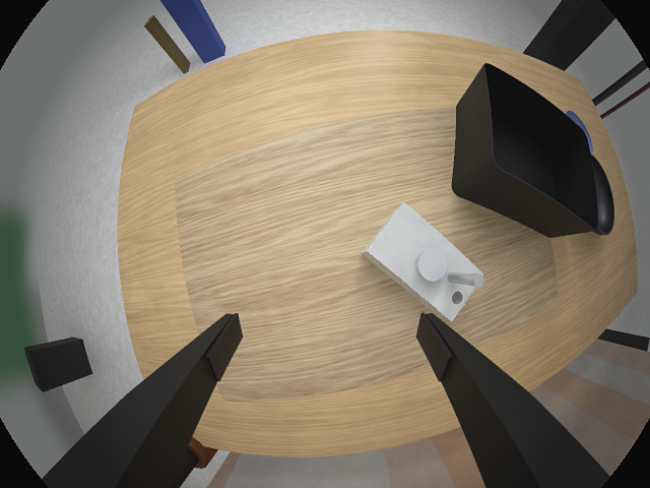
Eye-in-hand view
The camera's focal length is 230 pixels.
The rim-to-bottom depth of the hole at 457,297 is 10 millimeters.
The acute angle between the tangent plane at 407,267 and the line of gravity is 90°.
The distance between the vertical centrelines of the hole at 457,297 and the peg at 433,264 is 51 millimeters.
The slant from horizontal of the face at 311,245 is 0°.
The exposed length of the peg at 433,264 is 11 millimeters.
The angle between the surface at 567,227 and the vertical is 0°.
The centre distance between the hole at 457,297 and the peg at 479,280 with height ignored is 24 millimeters.
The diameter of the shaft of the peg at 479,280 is 11 millimeters.
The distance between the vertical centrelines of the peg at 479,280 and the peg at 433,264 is 30 millimeters.
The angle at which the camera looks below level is 84°.
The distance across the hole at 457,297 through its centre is 14 millimeters.
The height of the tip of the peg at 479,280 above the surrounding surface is 54 millimeters.
